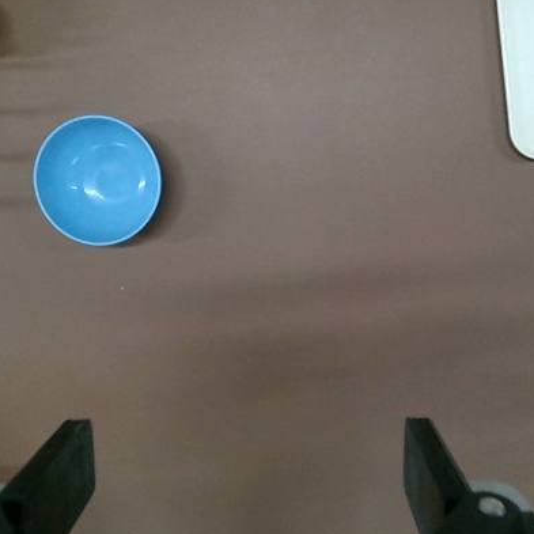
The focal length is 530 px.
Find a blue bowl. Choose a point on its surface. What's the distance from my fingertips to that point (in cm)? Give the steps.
Where the fingertips would meet: at (251, 429), depth ≈ 16.4 cm
Blue bowl: at (97, 177), depth ≈ 58.0 cm
Forward = object depth - fingertip depth = 58.0 - 16.4 = 41.6 cm
Right of the fingertips ≈ -19.7 cm
Down from the fingertips ≈ -12.1 cm
Distance = sqrt(forward^2 + right^2 + down^2) = sqrt(41.6^2 + (-19.7)^2 + (-12.1)^2) = 47.6 cm
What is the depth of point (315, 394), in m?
0.604
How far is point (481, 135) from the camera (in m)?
0.565
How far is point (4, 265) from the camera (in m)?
0.608
